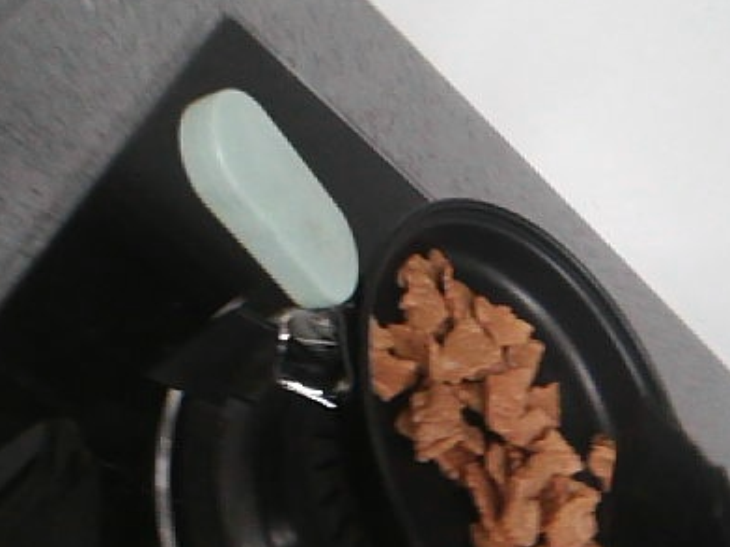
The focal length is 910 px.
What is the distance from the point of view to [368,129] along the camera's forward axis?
1.489 ft

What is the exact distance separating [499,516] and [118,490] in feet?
0.39

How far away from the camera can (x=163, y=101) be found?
0.36 metres

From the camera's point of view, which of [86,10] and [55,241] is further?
[86,10]

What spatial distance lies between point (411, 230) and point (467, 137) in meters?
0.23

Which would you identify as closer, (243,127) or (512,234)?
(243,127)

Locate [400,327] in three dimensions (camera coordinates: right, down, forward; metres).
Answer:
(0.011, 0.017, 0.293)

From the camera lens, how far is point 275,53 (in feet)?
1.41

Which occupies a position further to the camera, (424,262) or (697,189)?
(697,189)

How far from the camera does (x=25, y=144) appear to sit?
0.31 meters

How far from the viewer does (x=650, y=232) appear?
569mm

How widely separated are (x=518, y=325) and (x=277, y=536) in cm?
11.3

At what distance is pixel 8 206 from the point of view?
0.985 feet

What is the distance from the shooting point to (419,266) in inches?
12.37

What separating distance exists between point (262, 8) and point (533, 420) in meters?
0.24

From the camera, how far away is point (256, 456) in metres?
0.30

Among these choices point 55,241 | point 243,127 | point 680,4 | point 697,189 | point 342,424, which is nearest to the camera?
point 243,127

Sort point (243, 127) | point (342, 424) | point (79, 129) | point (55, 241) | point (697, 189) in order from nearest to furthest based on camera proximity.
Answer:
1. point (243, 127)
2. point (342, 424)
3. point (55, 241)
4. point (79, 129)
5. point (697, 189)

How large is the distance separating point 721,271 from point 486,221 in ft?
1.01

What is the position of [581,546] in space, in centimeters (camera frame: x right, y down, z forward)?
(7.5, 9.4, 31.5)

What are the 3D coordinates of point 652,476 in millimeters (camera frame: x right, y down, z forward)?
(33, 24, 106)

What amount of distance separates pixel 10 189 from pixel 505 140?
319 mm

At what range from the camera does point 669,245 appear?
572mm
